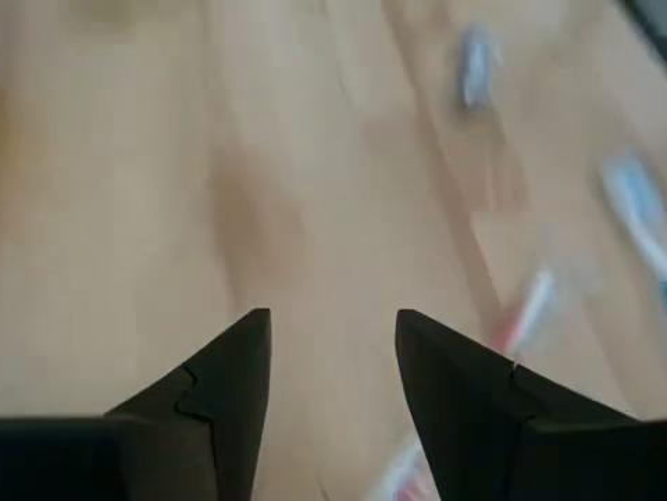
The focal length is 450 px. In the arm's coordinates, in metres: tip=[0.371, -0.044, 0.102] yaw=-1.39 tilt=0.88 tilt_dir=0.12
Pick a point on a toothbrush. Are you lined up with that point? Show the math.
Toothbrush: at (630, 187)
Spot straight below the gripper: (304, 417)
Error right in the picture ≈ 0.204 m
Error up in the picture ≈ 0.137 m
Picture right, in the arm's axes = (cos(yaw), sin(yaw)) = (cos(-1.39), sin(-1.39)) = (0.180, -0.984)
Picture up, in the arm's axes = (-sin(yaw), cos(yaw)) = (0.984, 0.180)
Move = error right · picture right + error up · picture up = 0.204 · (0.180, -0.984) + 0.137 · (0.984, 0.180) = (0.172, -0.176) m
Goal = tip + move = (0.371, -0.044) + (0.172, -0.176) = (0.543, -0.220) m
Length of the move = √(0.172² + (-0.176)²) = 0.246 m
Lined up (within 0.02 m)? 0.246 ≥ 0.02, so no
